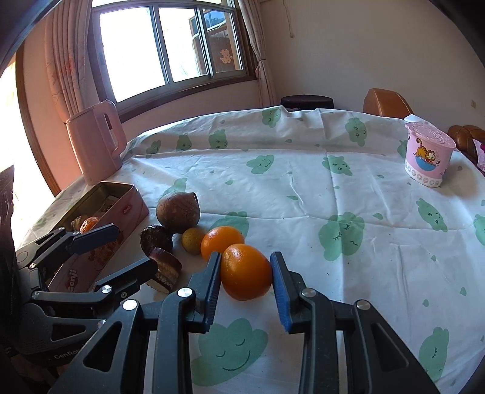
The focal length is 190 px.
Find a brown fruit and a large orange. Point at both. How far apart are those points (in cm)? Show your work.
Brown fruit: at (177, 209), depth ≈ 17.6 cm
Large orange: at (221, 237), depth ≈ 15.2 cm
Offset in the image plane ≈ 5.2 cm
Depth offset = 17.6 - 15.2 = 2.4 cm
Distance = sqrt(offset in the image plane^2 + depth offset^2) = sqrt(5.2^2 + 2.4^2) = 5.7 cm
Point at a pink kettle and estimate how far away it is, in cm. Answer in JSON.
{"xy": [98, 147], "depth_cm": 36.7}
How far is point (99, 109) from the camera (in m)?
0.32
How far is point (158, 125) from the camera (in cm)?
118.8
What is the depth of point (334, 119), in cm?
30.6
